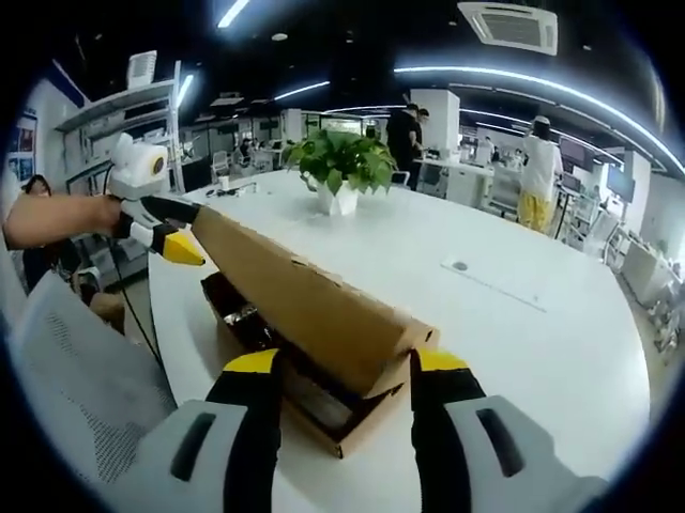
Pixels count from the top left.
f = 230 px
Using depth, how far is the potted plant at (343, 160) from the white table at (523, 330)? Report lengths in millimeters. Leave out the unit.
635
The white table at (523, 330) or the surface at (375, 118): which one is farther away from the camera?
surface at (375, 118)
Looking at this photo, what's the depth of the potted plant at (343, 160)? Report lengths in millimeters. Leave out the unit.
638
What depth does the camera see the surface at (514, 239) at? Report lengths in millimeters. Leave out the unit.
636
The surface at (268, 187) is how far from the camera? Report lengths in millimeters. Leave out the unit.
1220
